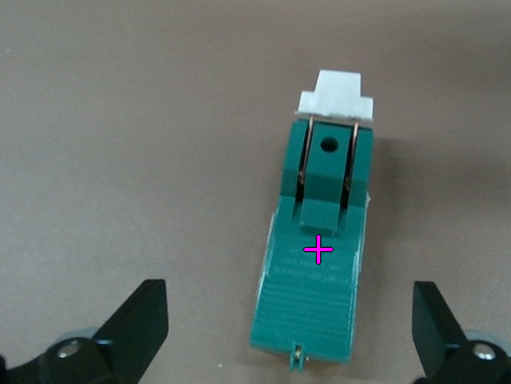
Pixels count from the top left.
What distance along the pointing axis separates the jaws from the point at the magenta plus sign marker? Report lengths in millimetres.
28 mm
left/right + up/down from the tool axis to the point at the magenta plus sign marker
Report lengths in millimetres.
11 mm to the right and 13 mm up
